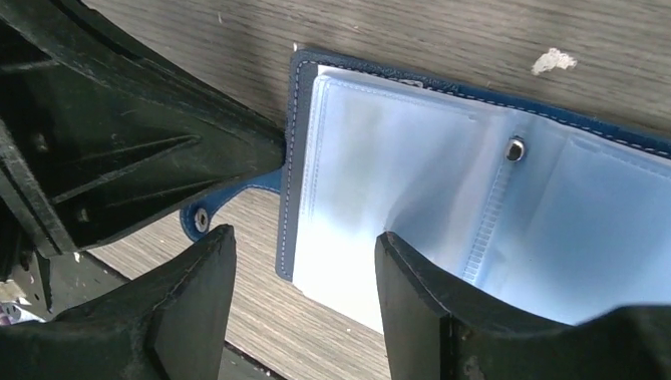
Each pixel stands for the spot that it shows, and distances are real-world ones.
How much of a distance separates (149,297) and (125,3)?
0.152m

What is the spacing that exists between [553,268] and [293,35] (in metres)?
0.114

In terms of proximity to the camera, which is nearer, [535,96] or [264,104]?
[535,96]

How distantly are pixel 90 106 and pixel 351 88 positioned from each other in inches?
3.09

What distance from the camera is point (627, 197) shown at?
0.116 meters

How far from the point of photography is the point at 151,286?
0.297 feet

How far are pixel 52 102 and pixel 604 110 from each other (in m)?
0.152

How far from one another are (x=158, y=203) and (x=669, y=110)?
0.154 meters

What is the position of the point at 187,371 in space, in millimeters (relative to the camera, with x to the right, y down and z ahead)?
(-32, 38, 90)

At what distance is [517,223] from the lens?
132 mm

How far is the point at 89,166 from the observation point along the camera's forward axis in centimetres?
13.1

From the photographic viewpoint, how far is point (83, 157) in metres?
0.130

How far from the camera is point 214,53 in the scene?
0.567ft

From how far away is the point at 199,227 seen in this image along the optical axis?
17.3 cm

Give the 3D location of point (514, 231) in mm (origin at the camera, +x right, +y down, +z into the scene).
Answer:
(54, 12, 133)

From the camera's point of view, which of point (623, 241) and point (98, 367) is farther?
point (623, 241)

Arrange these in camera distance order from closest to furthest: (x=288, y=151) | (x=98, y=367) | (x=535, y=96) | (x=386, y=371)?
(x=98, y=367) < (x=535, y=96) < (x=288, y=151) < (x=386, y=371)

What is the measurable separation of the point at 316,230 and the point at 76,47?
9.9cm

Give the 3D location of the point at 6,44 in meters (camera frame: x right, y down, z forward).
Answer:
(-0.081, -0.036, 0.101)

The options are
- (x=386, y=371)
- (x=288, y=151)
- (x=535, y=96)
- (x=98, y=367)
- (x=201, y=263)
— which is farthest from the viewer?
(x=386, y=371)

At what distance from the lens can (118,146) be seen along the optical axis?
0.437 ft

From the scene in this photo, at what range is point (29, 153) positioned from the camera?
4.39 inches
